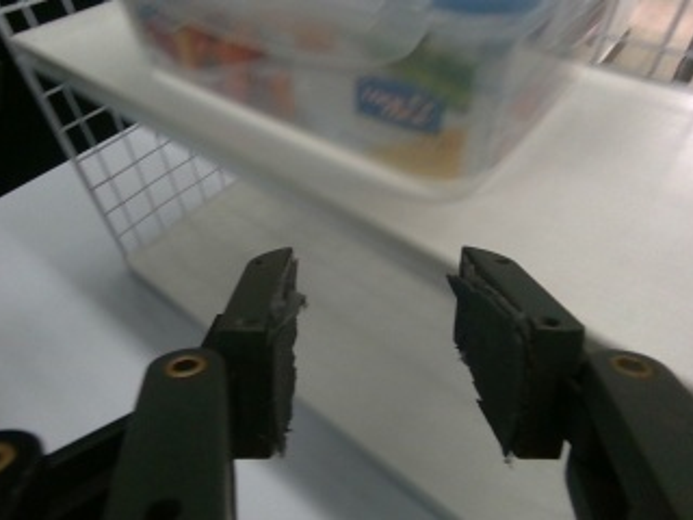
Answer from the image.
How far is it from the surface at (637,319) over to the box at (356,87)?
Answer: 101 mm
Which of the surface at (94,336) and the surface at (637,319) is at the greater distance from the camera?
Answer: the surface at (94,336)
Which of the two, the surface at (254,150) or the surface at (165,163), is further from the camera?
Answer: the surface at (165,163)
